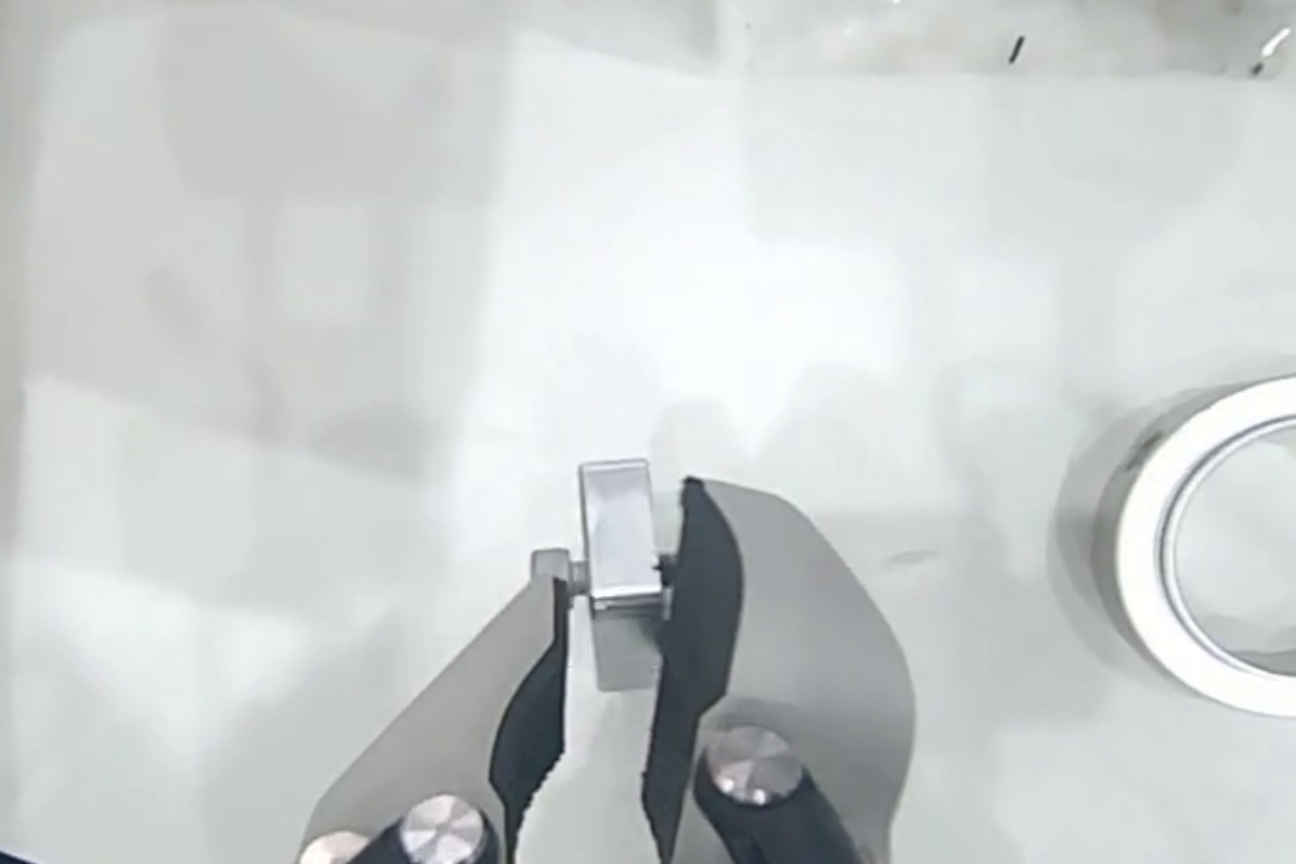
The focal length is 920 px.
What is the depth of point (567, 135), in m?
0.163
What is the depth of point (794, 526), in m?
0.114
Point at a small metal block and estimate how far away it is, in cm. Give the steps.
Pixel: (617, 510)
Opposite edges: (607, 460), (636, 689)
Size in the image = √((636 - 607)² + (689 - 460)²) = 231 px
True size ≈ 3.2 cm
Depth = focal length · true size / size in the image = 920 · 3.2 / 231 = 12.7 cm
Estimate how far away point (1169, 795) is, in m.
0.146
